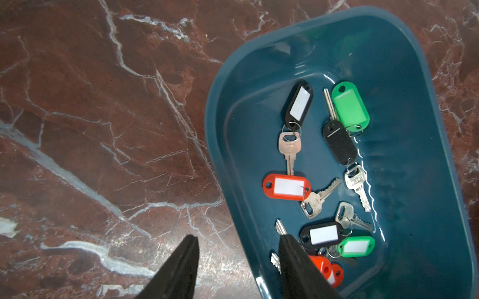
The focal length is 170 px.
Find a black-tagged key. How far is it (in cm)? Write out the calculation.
Pixel: (300, 99)
Opposite edges: (288, 128), (306, 82)
Size in pixels = sqrt((306 - 288)^2 + (128 - 82)^2) = 49 px
Real size ≈ 4.9 cm
Depth = focal length * real size / size in pixels = 170 * 4.9 / 49 = 17.0 cm
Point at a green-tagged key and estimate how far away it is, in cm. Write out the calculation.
Pixel: (351, 110)
Opposite edges: (339, 83), (360, 130)
Size in pixels = sqrt((360 - 339)^2 + (130 - 83)^2) = 51 px
Real size ≈ 5.0 cm
Depth = focal length * real size / size in pixels = 170 * 5.0 / 51 = 16.7 cm
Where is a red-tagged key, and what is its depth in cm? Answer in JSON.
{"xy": [282, 187], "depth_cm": 16.1}
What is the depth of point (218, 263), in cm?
15.4
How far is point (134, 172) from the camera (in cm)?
14.1
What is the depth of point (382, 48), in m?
0.129
